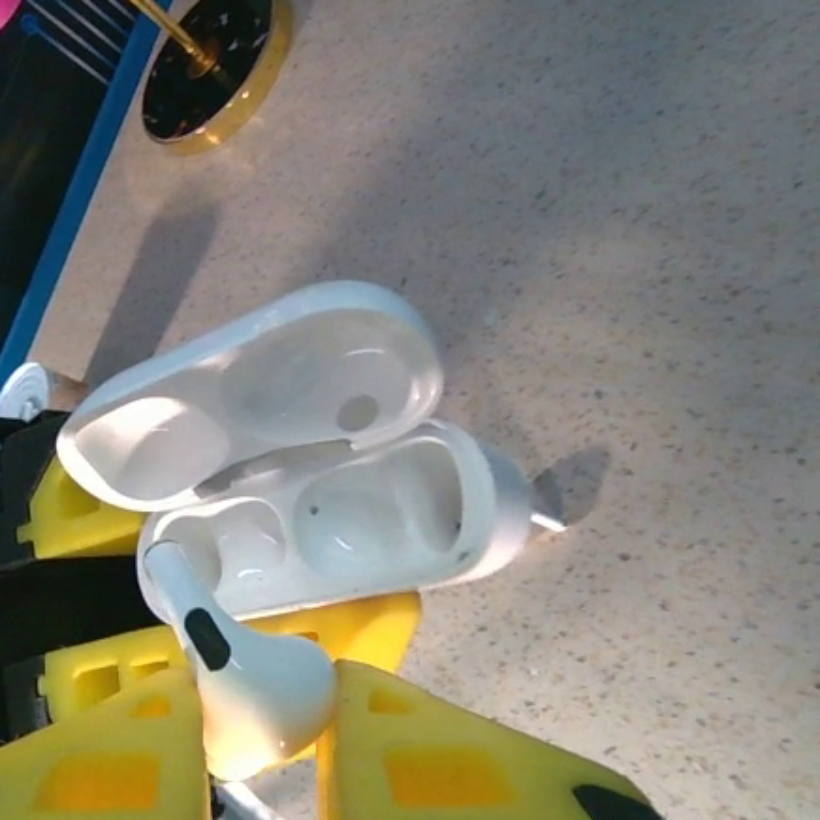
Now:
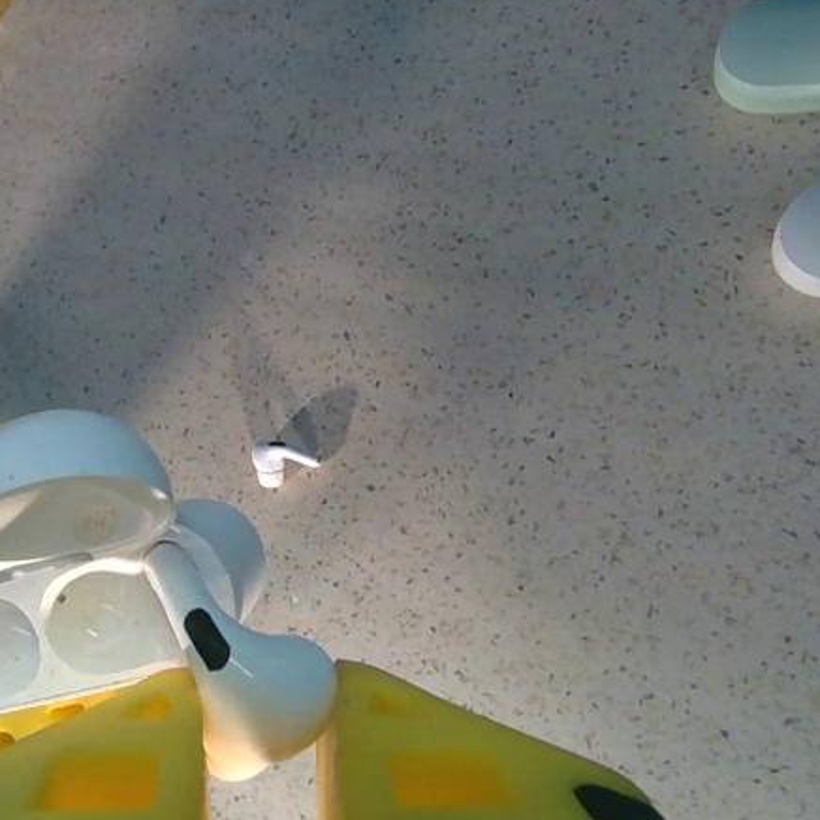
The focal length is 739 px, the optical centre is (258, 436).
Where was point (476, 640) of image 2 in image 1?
[758, 742]
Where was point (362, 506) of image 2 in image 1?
[613, 577]
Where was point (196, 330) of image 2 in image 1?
hidden
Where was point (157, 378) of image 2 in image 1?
hidden
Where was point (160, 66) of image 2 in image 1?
[405, 139]
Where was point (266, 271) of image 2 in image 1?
[509, 330]
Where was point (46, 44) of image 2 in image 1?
[297, 127]
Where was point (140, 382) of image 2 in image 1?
hidden
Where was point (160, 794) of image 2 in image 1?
on the gripper
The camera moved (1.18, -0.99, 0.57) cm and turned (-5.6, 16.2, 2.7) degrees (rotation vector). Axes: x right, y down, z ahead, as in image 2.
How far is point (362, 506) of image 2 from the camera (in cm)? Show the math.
Match in image 1: (613, 577)
Lens distortion: small
Corrected for the turn = (613, 577) rotated by (5.6, -16.2, -2.7) degrees = (382, 483)
Disparity in y = 483 − 506 = -23 px
Pixels from centre = 483 − 436 = 47 px
Depth = (focal length × move down − pixels from centre × move ahead) ÷ disparity = (739 × (-0.99) − 47 × 0.57) ÷ (-23) = (-731.61 − 26.79) ÷ (-23) = -758.4 ÷ (-23) = 33.0 cm
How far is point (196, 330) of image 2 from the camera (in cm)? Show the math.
Match in image 1: hidden, so can't triangulate
Depth ≈ 39.3 cm
